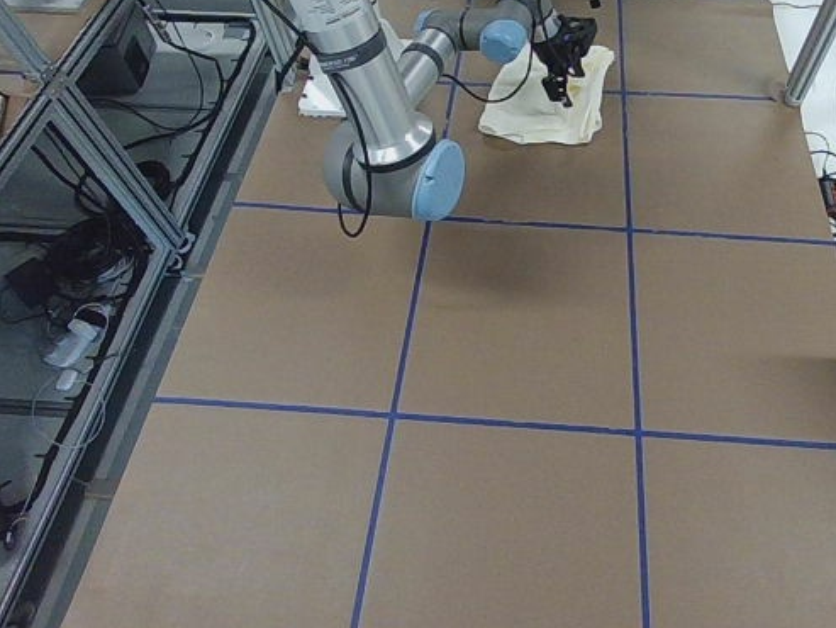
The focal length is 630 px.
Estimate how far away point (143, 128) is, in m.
2.416
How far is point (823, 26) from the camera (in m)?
1.263
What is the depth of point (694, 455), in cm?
98.6
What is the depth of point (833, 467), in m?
0.975
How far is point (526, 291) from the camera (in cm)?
115.9
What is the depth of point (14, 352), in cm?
187.4
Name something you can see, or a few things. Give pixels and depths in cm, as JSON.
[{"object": "aluminium side frame rack", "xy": [97, 179], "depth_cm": 177.7}]
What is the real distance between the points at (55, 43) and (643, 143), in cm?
150.3
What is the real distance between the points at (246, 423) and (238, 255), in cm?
34.0
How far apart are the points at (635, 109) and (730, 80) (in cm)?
25.9
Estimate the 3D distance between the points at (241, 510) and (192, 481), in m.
0.095
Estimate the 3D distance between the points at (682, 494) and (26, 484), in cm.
171.2
